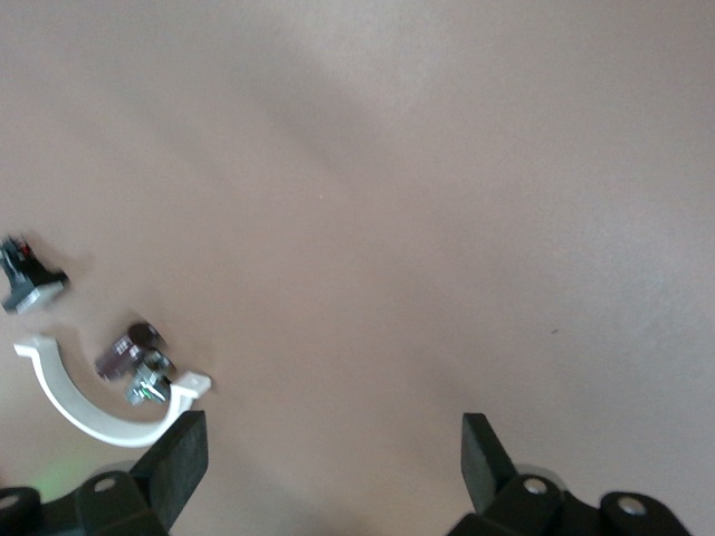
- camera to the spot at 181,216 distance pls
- 357 millimeters
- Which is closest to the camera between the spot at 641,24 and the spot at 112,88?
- the spot at 641,24
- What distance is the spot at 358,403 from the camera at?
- 381 millimeters
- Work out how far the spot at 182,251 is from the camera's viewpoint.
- 367 millimeters
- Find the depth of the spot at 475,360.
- 345 millimeters
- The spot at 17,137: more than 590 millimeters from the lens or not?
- no
